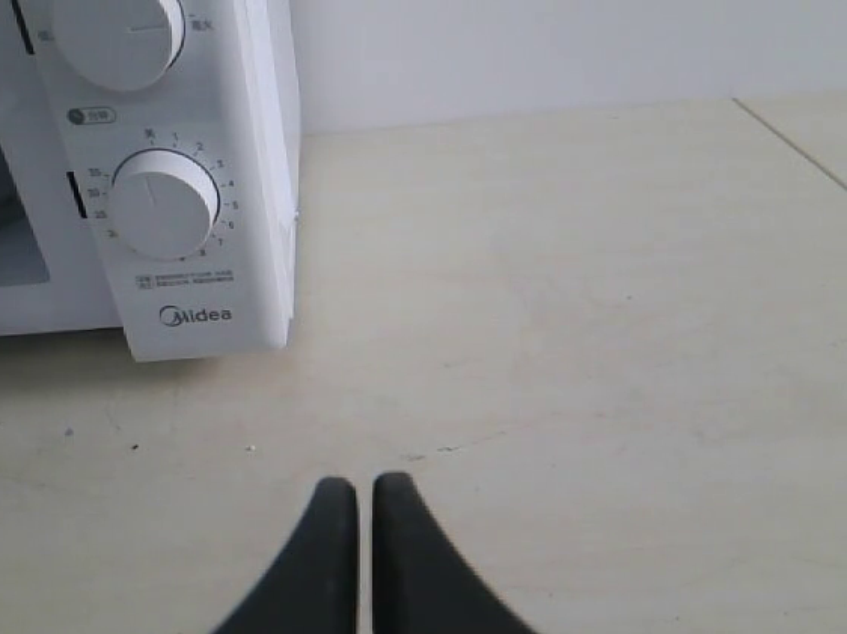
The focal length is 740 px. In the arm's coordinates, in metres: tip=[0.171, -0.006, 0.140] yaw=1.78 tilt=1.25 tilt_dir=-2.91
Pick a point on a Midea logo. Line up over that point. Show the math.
Midea logo: pixel (175, 317)
Where the gripper would land: below the picture
Error right in the picture ≈ -0.098 m
Error up in the picture ≈ 0.218 m
Picture right, in the arm's axes = (cos(yaw), sin(yaw)) = (cos(1.78), sin(1.78)) = (-0.208, 0.978)
Picture up, in the arm's axes = (-sin(yaw), cos(yaw)) = (-0.978, -0.208)
Move = error right × picture right + error up × picture up = -0.098 × (-0.208, 0.978) + 0.218 × (-0.978, -0.208) = (-0.193, -0.141) m
New position = tip + move = (0.171, -0.006) + (-0.193, -0.141) = (-0.022, -0.147) m
Distance to move = √((-0.193)² + (-0.141)²) = 0.239 m
Already lined up (within 0.02 m)? 0.239 ≥ 0.02, so no
